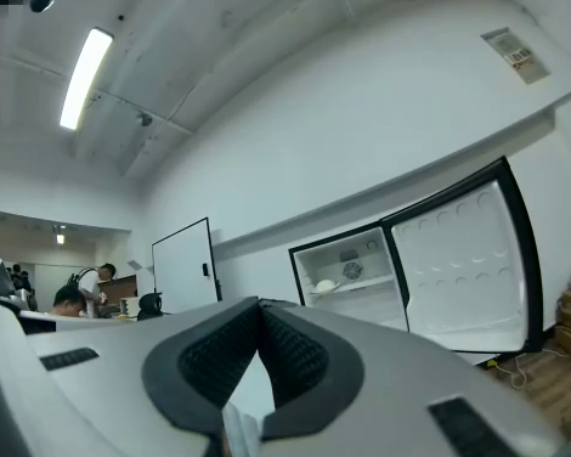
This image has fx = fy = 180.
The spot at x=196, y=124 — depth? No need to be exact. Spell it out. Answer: two hundred three centimetres
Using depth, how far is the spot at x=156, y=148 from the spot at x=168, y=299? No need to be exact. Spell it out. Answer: two hundred sixteen centimetres
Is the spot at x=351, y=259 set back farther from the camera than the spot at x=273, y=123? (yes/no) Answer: no
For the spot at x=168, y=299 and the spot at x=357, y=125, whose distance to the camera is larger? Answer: the spot at x=168, y=299
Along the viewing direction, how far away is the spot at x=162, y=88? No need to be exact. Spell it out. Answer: one hundred forty-eight centimetres
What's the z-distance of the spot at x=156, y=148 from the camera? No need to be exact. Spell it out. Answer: two hundred seventeen centimetres
